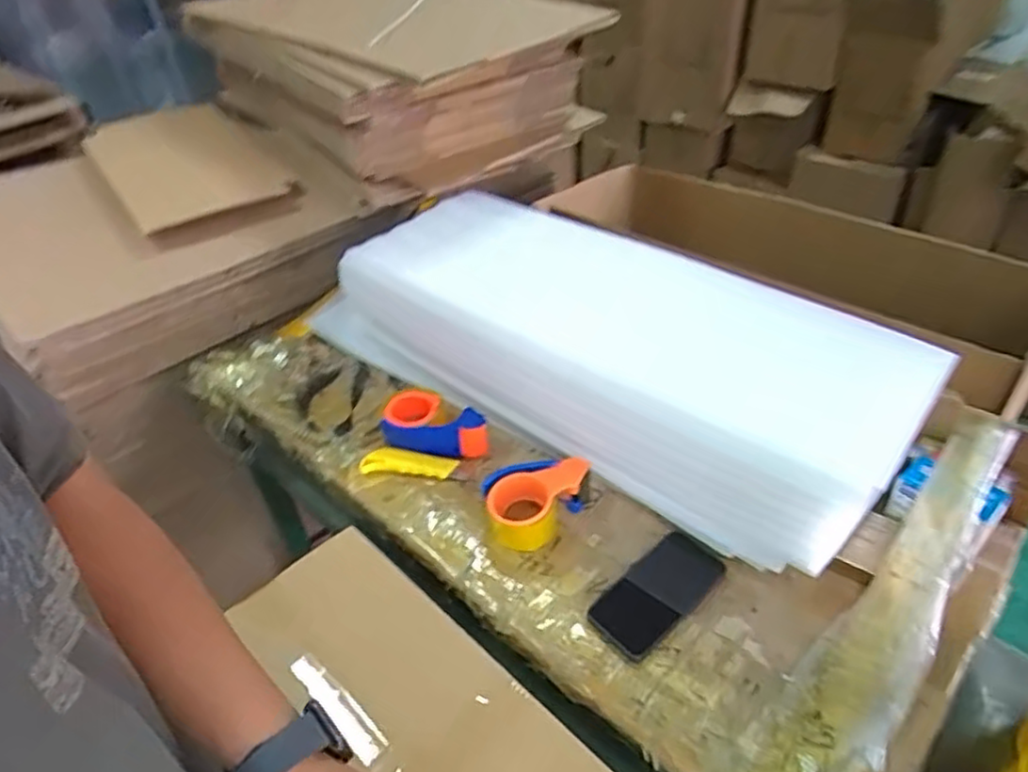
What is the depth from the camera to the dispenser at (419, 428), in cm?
93.3
